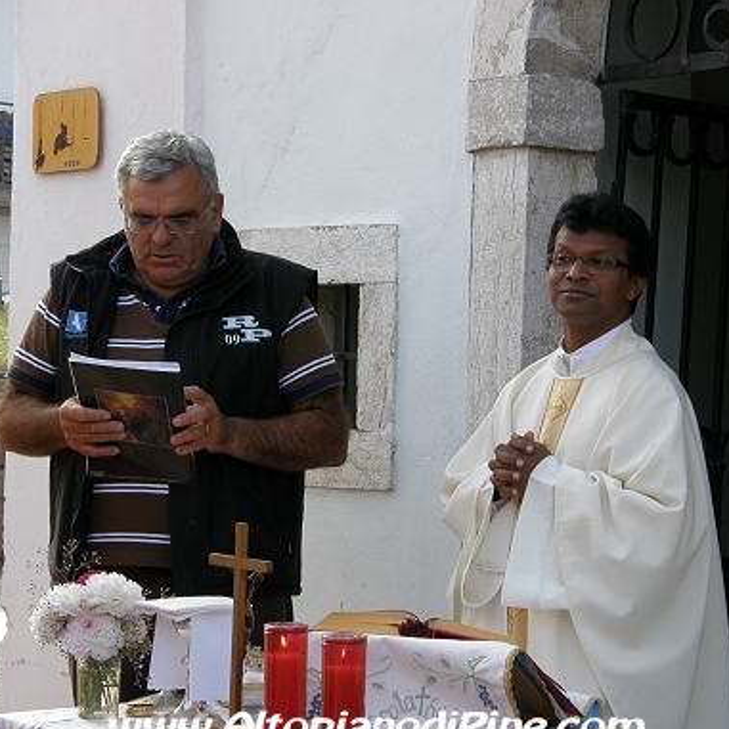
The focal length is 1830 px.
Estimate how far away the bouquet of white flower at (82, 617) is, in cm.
350.6
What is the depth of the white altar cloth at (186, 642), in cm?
347.1
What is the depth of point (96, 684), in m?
3.52
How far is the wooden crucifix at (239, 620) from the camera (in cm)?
331.2
